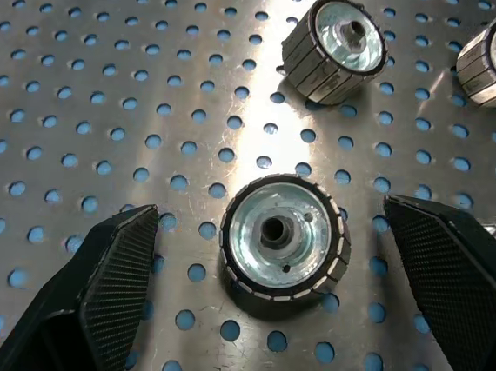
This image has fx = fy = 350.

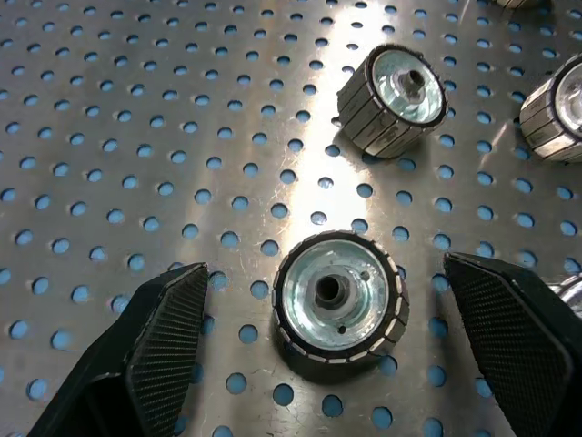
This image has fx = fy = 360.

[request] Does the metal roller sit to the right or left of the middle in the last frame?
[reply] right
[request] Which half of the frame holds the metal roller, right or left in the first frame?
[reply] right
